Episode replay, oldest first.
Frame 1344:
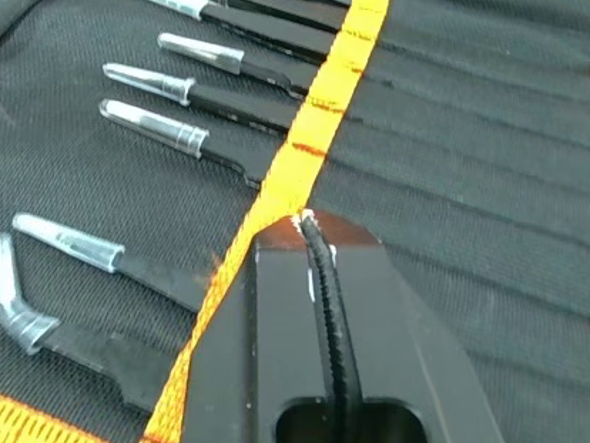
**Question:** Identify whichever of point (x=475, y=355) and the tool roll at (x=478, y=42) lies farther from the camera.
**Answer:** the tool roll at (x=478, y=42)

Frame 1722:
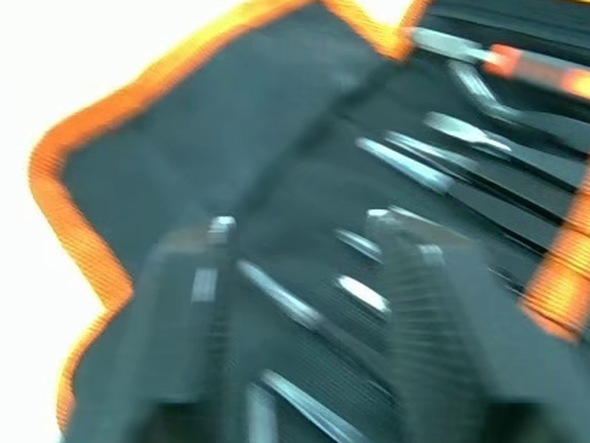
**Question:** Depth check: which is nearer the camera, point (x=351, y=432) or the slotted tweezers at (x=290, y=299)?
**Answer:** point (x=351, y=432)

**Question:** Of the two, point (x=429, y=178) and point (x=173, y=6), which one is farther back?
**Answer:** point (x=173, y=6)

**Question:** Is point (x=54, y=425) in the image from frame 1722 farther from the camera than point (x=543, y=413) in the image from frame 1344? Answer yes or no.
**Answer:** yes

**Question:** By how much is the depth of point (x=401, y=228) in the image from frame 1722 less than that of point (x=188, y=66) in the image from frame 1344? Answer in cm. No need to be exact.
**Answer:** 5cm

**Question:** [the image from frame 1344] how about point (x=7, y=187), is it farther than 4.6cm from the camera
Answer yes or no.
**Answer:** yes

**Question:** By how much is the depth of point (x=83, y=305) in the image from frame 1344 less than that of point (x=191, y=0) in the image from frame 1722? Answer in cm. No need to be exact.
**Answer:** 16cm

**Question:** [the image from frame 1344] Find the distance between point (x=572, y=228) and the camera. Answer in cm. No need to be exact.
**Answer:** about 11cm

